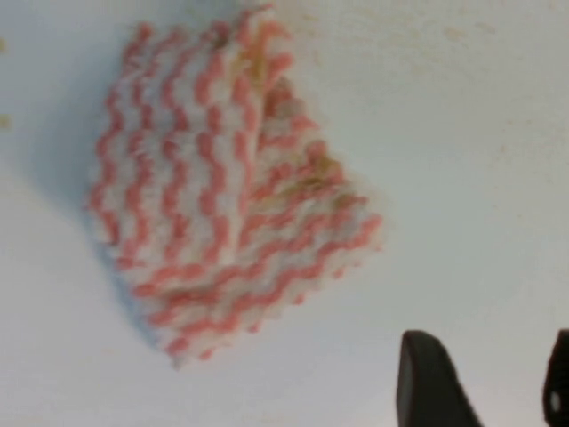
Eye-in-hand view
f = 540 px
Relative to the camera, the spot at <334, 54> sits at a depth of twenty-five centimetres.
Going straight from the spot at <334, 54> to the spot at <195, 98> covers seven centimetres.
The camera's distance to the spot at <248, 96> comes out to twenty-two centimetres.
From the lens, the spot at <160, 363> is about twenty-two centimetres away.
The direct distance between the spot at <13, 401> and the spot at <132, 67> works out to fourteen centimetres.
As far as I can tell, the spot at <416, 43> is twenty-six centimetres from the camera.
From the lens, the spot at <13, 401> is about twenty-one centimetres away.
The distance between the lens and the spot at <132, 67> is twenty-two centimetres.
